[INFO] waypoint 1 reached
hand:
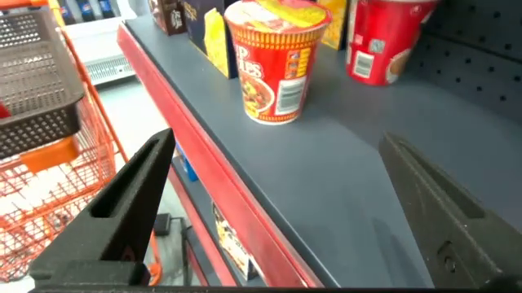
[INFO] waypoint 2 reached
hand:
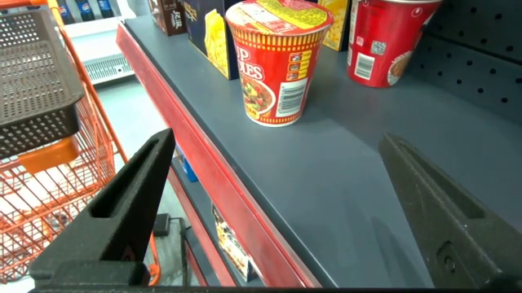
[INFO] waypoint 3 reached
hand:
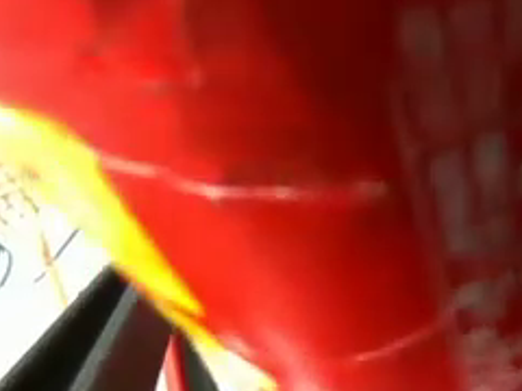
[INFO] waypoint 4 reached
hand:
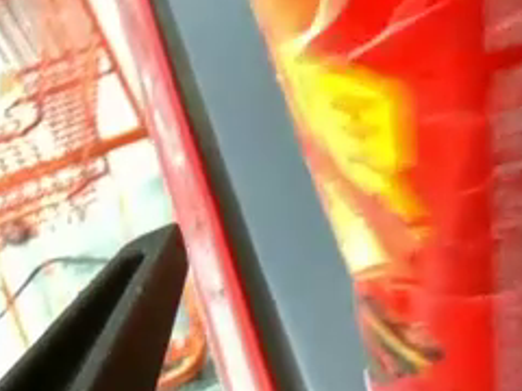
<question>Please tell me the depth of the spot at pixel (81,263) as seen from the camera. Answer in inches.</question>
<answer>Approx. 59.4 inches</answer>
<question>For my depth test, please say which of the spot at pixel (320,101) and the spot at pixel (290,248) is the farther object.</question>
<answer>The spot at pixel (290,248)</answer>
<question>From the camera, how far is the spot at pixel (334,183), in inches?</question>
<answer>Approx. 5.2 inches</answer>
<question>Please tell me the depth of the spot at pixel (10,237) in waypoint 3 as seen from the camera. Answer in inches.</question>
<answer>Approx. 57.9 inches</answer>
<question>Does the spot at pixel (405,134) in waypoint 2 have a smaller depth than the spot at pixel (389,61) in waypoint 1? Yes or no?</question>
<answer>Yes</answer>
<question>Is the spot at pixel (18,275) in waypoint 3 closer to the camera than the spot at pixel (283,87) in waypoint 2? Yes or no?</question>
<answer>No</answer>
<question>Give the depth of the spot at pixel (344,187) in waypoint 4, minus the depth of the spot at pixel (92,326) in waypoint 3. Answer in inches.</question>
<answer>1.1 inches</answer>
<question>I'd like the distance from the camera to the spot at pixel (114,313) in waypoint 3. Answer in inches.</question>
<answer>Approx. 4.0 inches</answer>
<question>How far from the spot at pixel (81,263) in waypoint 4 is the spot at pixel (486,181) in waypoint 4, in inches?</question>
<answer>Approx. 57.3 inches</answer>
